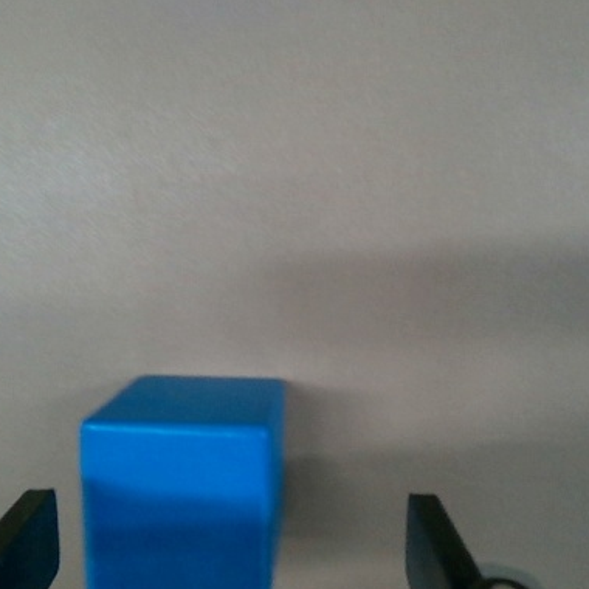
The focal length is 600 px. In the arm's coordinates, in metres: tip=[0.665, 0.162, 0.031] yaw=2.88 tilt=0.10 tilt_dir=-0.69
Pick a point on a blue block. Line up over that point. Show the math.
Blue block: pixel (183, 451)
Spot straight below the gripper: (238, 509)
Offset right in the image ≈ -0.011 m
Offset up in the image ≈ 0.021 m
Image right, in the arm's axes = (cos(yaw), sin(yaw)) = (cos(2.88), sin(2.88)) = (-0.966, 0.259)
Image up, in the arm's axes = (-sin(yaw), cos(yaw)) = (-0.259, -0.966)
Move = offset right × image right + offset up × image up = -0.011 × (-0.966, 0.259) + 0.021 × (-0.259, -0.966) = (0.005, -0.023) m
Goal = tip + move = (0.665, 0.162) + (0.005, -0.023) = (0.670, 0.139) m
Distance to move = √(0.005² + (-0.023)²) = 0.024 m
Already lined up (within 0.02 m)? 0.024 ≥ 0.02, so no
